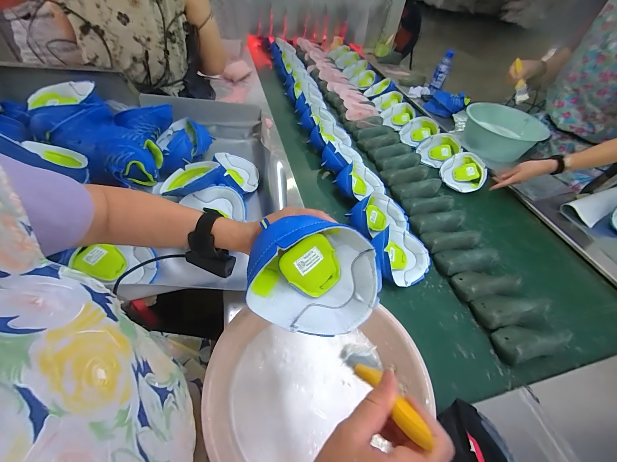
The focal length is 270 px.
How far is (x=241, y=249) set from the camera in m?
0.371

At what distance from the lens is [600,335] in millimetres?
658

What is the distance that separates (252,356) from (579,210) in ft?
3.877

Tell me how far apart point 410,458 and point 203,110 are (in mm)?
989

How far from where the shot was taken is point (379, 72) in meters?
1.827

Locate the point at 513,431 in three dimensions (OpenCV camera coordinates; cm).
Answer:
(36.6, 35.8, 48.3)

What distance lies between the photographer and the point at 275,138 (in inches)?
41.03

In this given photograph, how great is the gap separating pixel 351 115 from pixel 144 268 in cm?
105.1

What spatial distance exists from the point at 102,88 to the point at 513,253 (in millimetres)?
1327

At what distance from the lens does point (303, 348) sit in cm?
47.4

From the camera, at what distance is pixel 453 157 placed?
101.2 centimetres

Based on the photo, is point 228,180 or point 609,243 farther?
point 609,243

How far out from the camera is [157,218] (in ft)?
1.208

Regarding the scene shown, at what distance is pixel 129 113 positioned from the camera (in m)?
0.718

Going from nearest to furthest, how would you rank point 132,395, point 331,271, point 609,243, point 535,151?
point 132,395, point 331,271, point 609,243, point 535,151

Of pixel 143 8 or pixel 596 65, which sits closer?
pixel 143 8

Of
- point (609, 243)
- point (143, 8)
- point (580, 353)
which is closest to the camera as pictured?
point (580, 353)

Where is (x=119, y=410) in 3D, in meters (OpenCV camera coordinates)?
(-0.142, 0.135, 0.204)

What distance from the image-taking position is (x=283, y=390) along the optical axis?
1.398 ft

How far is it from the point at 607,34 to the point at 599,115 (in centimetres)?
25.0

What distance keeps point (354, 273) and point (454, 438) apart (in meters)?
0.297

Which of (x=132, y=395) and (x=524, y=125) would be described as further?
(x=524, y=125)

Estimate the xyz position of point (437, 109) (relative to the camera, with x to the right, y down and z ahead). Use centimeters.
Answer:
(65.9, -62.2, 137.7)
